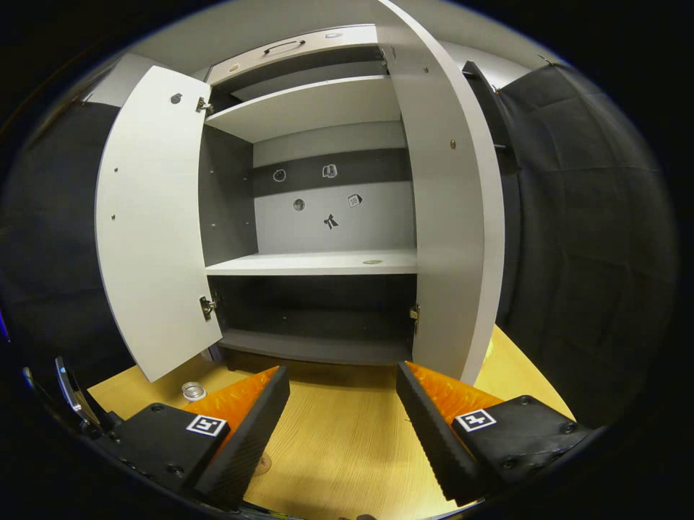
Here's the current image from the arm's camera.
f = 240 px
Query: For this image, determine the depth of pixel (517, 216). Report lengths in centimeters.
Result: 88cm.
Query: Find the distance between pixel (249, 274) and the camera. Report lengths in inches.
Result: 17in.
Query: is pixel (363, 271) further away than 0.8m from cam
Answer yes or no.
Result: No.
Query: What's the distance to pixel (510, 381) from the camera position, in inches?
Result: 15in.
